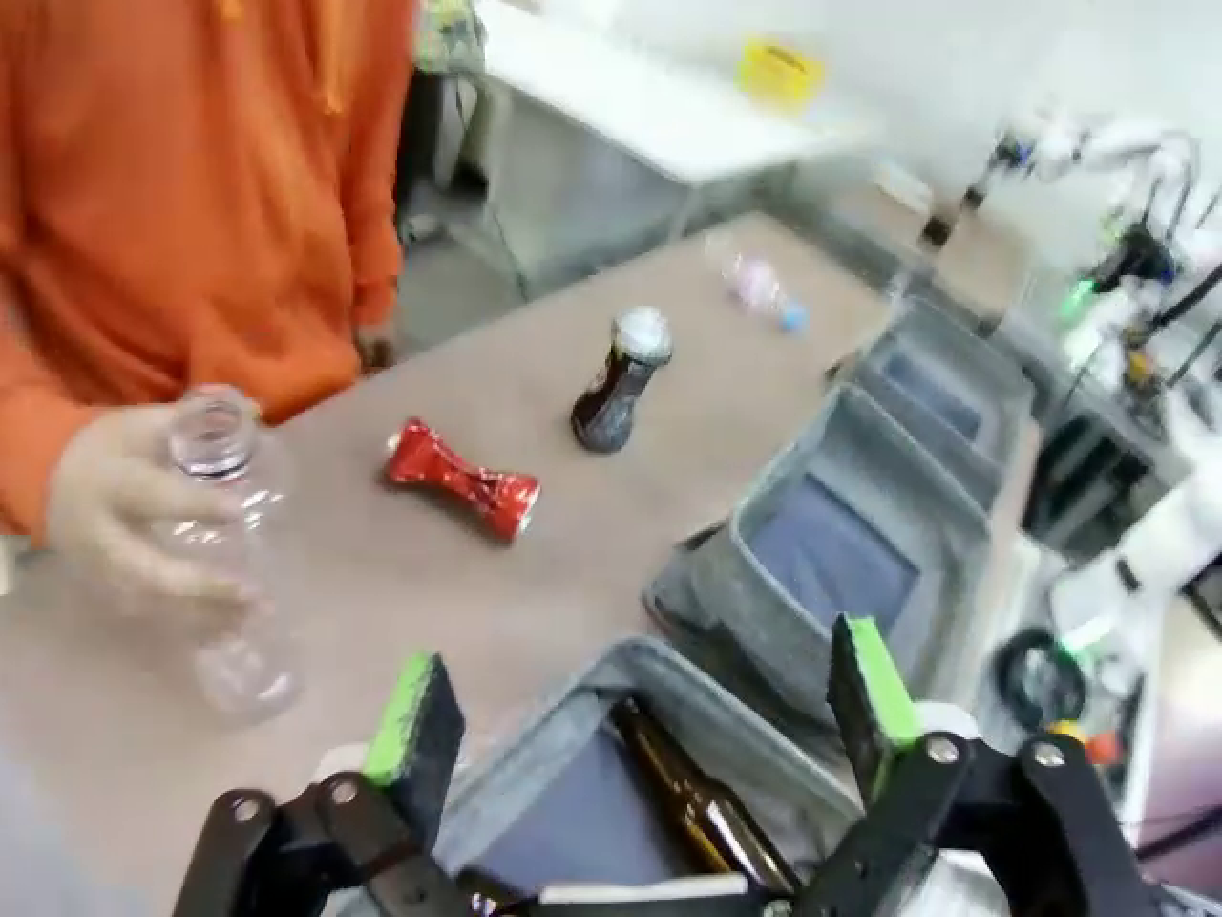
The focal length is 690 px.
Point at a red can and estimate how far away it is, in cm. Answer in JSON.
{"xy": [461, 480], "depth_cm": 50.7}
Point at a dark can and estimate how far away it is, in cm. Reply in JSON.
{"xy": [621, 383], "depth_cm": 56.8}
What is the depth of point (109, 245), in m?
0.374
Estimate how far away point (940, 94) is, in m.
2.607
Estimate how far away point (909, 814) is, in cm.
8.2
